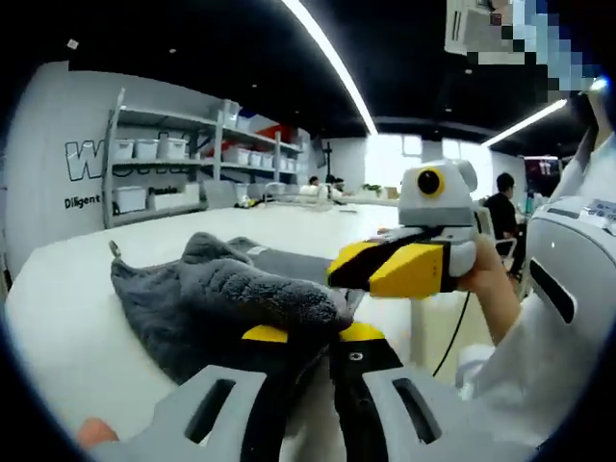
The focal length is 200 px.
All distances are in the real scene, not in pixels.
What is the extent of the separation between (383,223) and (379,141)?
5678 mm

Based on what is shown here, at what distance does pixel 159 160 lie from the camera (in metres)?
1.666

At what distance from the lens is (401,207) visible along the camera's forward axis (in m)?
0.190

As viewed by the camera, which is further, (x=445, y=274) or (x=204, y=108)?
(x=204, y=108)

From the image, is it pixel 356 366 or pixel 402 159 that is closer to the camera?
pixel 356 366

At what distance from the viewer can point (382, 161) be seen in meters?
5.662

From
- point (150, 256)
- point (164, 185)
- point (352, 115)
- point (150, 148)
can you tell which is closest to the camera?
point (150, 256)

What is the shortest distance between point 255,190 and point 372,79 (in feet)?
9.862

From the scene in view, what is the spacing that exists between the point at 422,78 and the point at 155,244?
4.020m

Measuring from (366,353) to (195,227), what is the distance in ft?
2.698

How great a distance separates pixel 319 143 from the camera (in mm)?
2325

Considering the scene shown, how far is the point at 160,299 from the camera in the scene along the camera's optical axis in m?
0.196

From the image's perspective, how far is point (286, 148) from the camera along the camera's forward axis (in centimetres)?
447.7

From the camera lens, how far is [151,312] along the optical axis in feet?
0.559

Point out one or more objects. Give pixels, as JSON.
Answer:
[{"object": "grey towel", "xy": [211, 309]}]

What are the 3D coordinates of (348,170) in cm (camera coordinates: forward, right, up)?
(616.8, 114.0, 188.3)

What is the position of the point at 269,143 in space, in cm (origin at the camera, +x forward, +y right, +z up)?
(376.9, -87.0, 173.7)

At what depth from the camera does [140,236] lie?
0.549m
